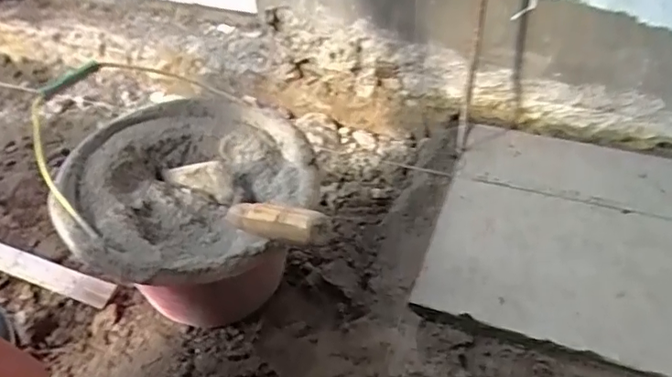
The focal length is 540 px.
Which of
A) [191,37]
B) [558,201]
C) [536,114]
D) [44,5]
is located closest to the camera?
[558,201]

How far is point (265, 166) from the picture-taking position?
66.1cm

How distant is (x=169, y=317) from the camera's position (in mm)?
692

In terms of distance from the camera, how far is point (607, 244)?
69.8 centimetres

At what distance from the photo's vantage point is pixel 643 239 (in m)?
0.702

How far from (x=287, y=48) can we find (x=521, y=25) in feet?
1.343

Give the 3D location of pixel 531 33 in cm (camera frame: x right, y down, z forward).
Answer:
(30.2, -23.9, 82.7)

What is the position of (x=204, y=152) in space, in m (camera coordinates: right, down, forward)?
(-0.170, -0.047, 0.693)

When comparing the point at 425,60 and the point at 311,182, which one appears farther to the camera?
the point at 425,60

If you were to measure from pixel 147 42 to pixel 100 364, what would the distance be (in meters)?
0.686

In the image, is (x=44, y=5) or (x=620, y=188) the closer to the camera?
(x=620, y=188)

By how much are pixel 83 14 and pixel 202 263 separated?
917 mm

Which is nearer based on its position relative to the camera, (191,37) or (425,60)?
(425,60)

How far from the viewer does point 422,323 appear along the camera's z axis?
0.630 m

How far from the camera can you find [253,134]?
679 millimetres

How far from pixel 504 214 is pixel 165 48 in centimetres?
76.4

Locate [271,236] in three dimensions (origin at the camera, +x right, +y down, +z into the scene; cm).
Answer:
(-6.2, 4.6, 51.4)

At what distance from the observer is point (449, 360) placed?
23.09 inches

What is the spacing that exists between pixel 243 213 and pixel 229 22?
2.218 feet

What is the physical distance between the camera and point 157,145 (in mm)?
671

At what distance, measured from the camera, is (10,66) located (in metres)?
1.209

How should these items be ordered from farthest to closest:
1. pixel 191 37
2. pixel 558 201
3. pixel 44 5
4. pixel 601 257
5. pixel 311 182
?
pixel 44 5, pixel 191 37, pixel 558 201, pixel 601 257, pixel 311 182

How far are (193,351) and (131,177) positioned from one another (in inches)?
8.94
